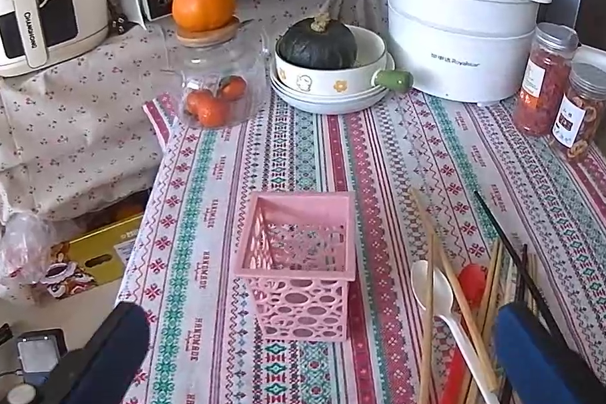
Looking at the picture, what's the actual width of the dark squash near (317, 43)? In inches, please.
3.9 inches.
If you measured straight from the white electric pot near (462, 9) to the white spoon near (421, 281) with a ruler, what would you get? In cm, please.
32.6 centimetres.
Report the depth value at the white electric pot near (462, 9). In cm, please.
44.4 centimetres.
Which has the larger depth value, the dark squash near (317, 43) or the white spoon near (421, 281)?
The dark squash.
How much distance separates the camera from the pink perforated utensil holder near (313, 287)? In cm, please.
26.0 centimetres.
